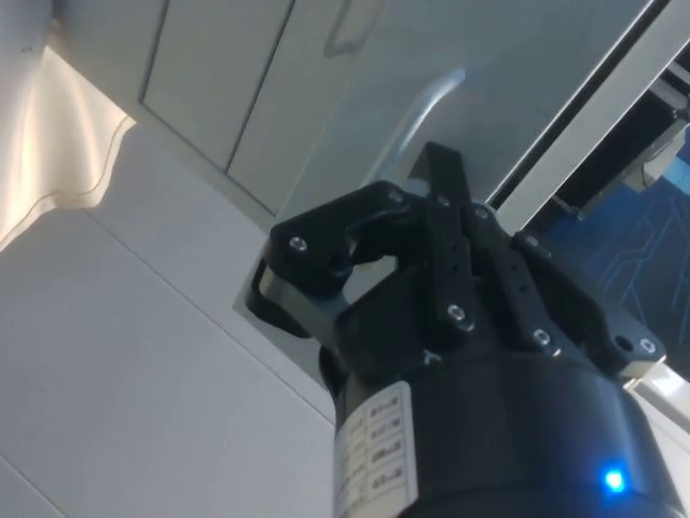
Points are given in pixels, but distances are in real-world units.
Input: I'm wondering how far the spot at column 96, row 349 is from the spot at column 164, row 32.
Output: 35.5 inches
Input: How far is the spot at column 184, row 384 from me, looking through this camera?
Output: 47.0 inches
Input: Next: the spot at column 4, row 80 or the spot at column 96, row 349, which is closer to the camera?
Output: the spot at column 4, row 80
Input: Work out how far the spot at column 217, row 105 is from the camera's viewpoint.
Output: 16.5 inches
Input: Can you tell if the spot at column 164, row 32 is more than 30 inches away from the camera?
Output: no
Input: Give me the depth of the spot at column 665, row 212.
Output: 118.2 inches
